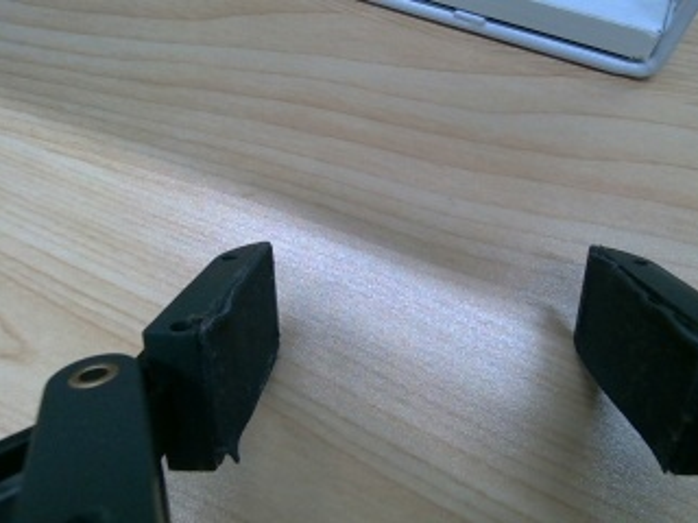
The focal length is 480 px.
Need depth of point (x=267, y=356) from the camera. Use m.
0.096 meters.

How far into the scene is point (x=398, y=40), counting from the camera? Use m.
0.153 meters.

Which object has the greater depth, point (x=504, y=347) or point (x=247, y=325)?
Point (x=504, y=347).

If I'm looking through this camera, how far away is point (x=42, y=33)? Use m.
0.165 meters.

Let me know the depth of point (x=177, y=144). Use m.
0.137 meters.

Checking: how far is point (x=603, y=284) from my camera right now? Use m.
0.080 meters.

